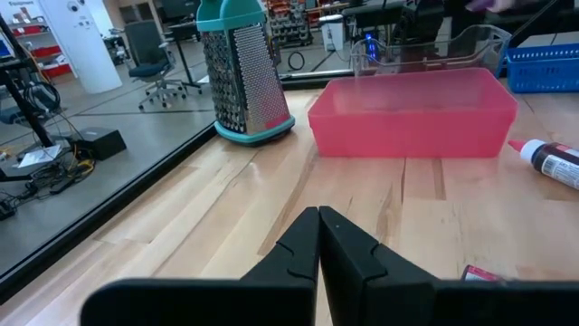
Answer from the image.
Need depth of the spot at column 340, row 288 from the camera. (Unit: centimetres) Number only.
7.6
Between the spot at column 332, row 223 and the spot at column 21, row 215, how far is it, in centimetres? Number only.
304.9
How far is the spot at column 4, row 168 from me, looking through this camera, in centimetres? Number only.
288.4
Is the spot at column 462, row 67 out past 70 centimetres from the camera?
No
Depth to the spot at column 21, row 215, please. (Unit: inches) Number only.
88.7
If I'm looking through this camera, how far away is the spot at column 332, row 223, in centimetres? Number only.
8.9
